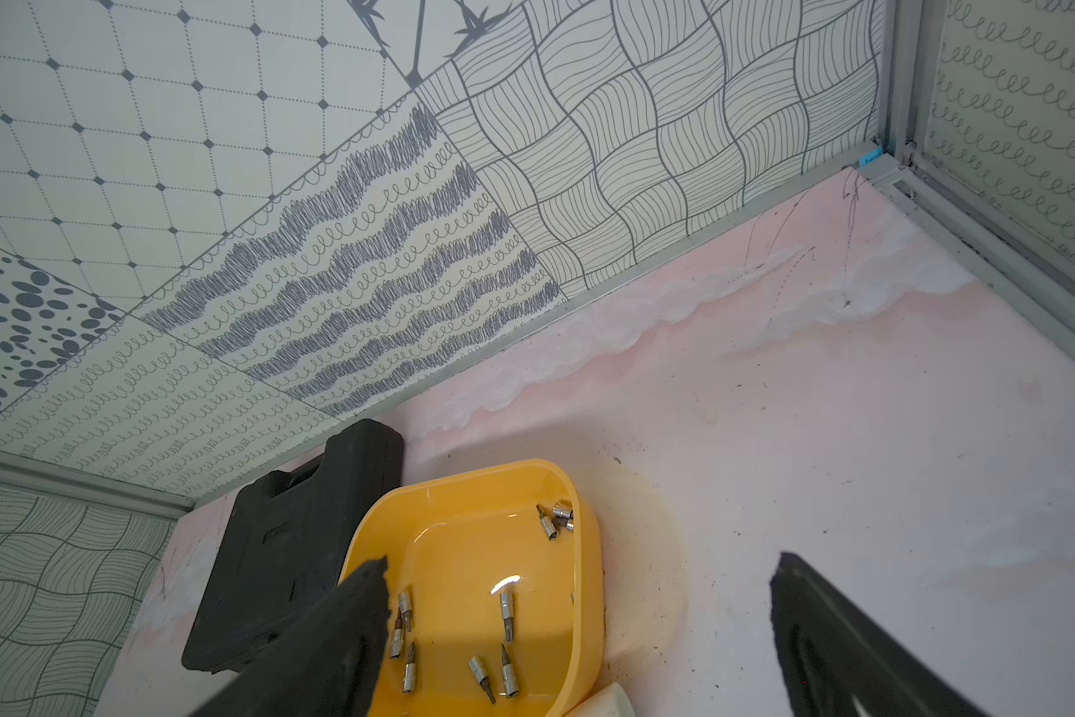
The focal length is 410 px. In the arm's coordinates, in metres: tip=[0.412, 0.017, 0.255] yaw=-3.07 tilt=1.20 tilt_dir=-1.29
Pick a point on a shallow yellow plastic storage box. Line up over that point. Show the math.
Shallow yellow plastic storage box: at (457, 531)
Spot straight below the gripper: (748, 659)
Error right in the picture ≈ -0.253 m
Error up in the picture ≈ 0.101 m
Picture right, in the arm's axes = (cos(yaw), sin(yaw)) = (cos(-3.07), sin(-3.07)) = (-0.997, -0.072)
Picture up, in the arm's axes = (-sin(yaw), cos(yaw)) = (0.072, -0.997)
Move = error right × picture right + error up × picture up = -0.253 × (-0.997, -0.072) + 0.101 × (0.072, -0.997) = (0.260, -0.082) m
Goal = tip + move = (0.412, 0.017) + (0.260, -0.082) = (0.672, -0.065) m
Distance to move = √(0.260² + (-0.082)²) = 0.273 m
Lined up before the move (within 0.02 m)? 0.273 ≥ 0.02, so no
